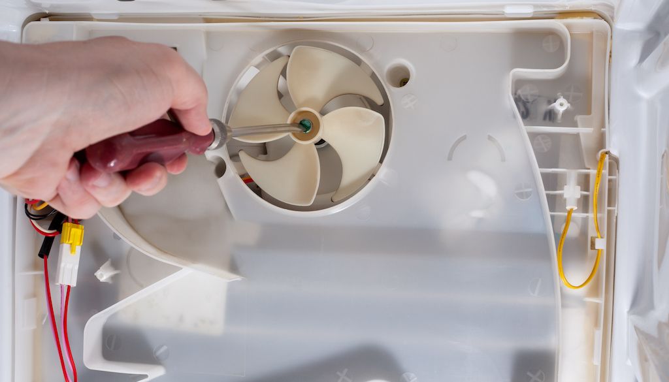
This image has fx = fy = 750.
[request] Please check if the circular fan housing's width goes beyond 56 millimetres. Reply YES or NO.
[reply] YES
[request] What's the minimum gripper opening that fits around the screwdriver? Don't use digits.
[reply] twenty-eight millimetres
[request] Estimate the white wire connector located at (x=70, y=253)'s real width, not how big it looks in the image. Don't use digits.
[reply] seventeen millimetres
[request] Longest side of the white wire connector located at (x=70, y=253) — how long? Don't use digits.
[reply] fifty-one millimetres
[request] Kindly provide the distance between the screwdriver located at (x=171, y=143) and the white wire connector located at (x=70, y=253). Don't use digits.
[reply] one hundred seventy-six millimetres
